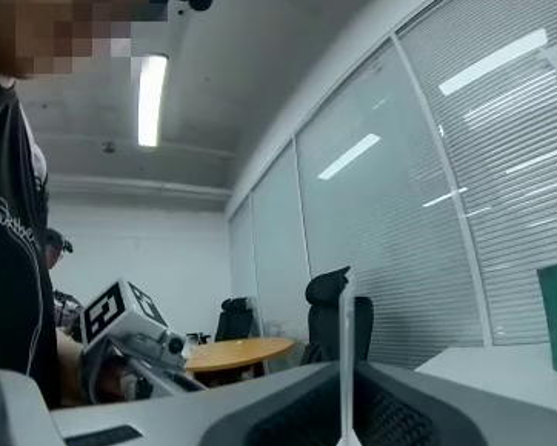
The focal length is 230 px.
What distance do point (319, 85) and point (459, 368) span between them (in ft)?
6.787

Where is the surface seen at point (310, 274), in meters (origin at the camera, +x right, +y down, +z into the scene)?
(0.221, 0.378, 1.678)

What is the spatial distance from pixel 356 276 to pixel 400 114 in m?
0.922

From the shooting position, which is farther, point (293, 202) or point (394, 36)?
point (293, 202)

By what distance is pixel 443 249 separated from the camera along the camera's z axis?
0.763 m

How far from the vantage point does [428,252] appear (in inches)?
32.64

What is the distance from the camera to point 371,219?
1170mm

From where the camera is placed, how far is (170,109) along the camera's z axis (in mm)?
3500

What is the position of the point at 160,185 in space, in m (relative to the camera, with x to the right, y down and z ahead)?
(-1.796, -0.579, 3.603)

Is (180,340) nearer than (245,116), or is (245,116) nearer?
(180,340)

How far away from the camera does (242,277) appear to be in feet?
10.804

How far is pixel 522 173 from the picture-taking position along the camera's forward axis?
0.501m

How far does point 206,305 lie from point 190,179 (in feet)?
7.114

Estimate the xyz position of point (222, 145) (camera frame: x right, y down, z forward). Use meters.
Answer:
(-1.024, -1.366, 4.239)

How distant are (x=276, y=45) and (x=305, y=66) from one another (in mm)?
838

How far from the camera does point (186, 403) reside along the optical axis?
69 mm

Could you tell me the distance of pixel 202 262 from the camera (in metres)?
3.927

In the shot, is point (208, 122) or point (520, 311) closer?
point (520, 311)

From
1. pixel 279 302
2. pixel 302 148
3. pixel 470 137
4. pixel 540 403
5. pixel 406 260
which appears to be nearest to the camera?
pixel 540 403

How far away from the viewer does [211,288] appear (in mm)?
3809

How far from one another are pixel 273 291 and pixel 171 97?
3083 millimetres

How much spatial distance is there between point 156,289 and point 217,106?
2867mm

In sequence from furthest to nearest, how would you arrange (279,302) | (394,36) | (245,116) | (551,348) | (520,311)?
1. (245,116)
2. (279,302)
3. (394,36)
4. (520,311)
5. (551,348)
